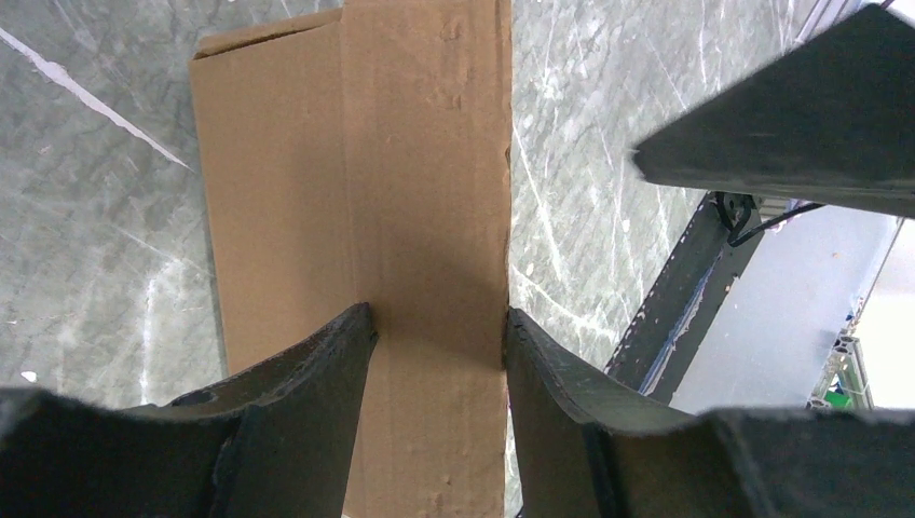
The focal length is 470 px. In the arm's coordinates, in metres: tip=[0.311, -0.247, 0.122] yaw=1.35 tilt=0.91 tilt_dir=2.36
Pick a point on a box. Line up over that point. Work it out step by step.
Box: at (354, 96)
Going straight down, the gripper lands at: (437, 316)
Error right in the image ≈ -0.021 m
Error up in the image ≈ 0.067 m
Image right, in the arm's axes = (cos(yaw), sin(yaw)) = (cos(1.35), sin(1.35)) = (0.219, 0.976)
Image up, in the arm's axes = (-sin(yaw), cos(yaw)) = (-0.976, 0.219)
Move = error right × image right + error up × image up = -0.021 × (0.219, 0.976) + 0.067 × (-0.976, 0.219) = (-0.070, -0.006) m
Target = tip + move = (0.311, -0.247) + (-0.070, -0.006) = (0.241, -0.253) m
Distance to move = √((-0.070)² + (-0.006)²) = 0.070 m
Already lined up (within 0.02 m)? 0.070 ≥ 0.02, so no
